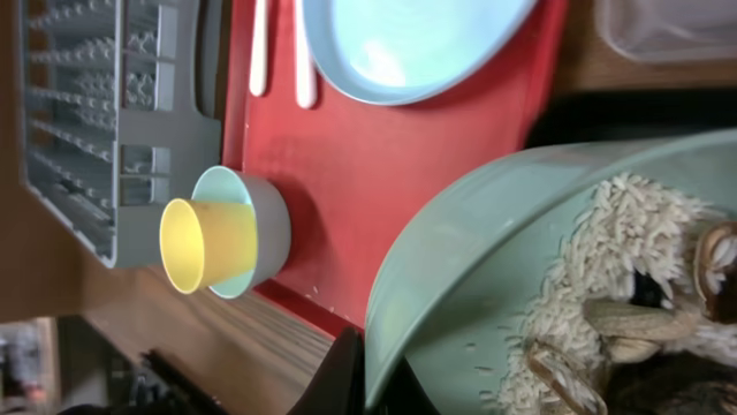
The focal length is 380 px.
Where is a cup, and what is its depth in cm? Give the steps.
Position in the image: (209, 236)
Endpoints: (209, 202), (209, 285)
Size in the image = 285 - 202 = 83 px
True size: about 6.4 cm
Depth = focal length * true size / size in the image = 380 * 6.4 / 83 = 29.3 cm
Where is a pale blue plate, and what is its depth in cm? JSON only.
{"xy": [397, 47], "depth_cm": 25.7}
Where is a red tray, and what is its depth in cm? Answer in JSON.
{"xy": [357, 159], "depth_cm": 28.9}
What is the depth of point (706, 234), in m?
0.102
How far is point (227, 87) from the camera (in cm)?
39.9
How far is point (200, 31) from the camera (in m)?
0.382
